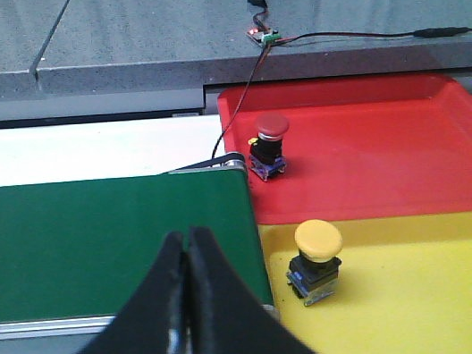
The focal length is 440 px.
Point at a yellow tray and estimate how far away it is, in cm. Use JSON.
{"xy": [399, 310], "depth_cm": 38.3}
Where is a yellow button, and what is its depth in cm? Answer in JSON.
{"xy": [317, 239], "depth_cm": 35.8}
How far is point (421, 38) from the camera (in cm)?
57.1
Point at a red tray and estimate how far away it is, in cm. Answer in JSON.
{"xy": [377, 146], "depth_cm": 55.3}
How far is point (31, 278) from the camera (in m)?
0.364
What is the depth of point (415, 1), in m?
0.667
